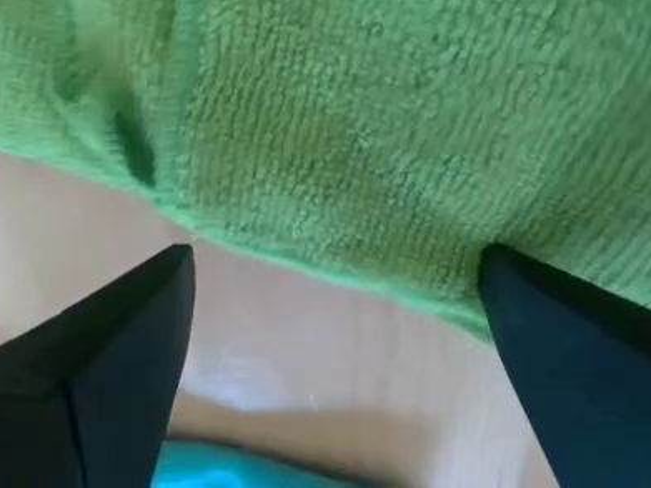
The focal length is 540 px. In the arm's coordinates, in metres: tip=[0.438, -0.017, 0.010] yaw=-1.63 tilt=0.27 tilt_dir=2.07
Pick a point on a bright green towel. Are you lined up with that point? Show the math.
Bright green towel: pixel (395, 77)
Going straight down, the gripper lands at: (331, 265)
Offset right in the image ≈ 0.009 m
Offset up in the image ≈ 0.041 m
Image right, in the arm's axes = (cos(yaw), sin(yaw)) = (cos(-1.63), sin(-1.63)) = (-0.059, -0.998)
Image up, in the arm's axes = (-sin(yaw), cos(yaw)) = (0.998, -0.059)
Move = offset right × image right + offset up × image up = 0.009 × (-0.059, -0.998) + 0.041 × (0.998, -0.059) = (0.040, -0.011) m
Target = tip + move = (0.438, -0.017) + (0.040, -0.011) = (0.478, -0.028) m
Length of the move = √(0.040² + (-0.011)²) = 0.041 m
Lined up (within 0.02 m)? 0.041 ≥ 0.02, so no
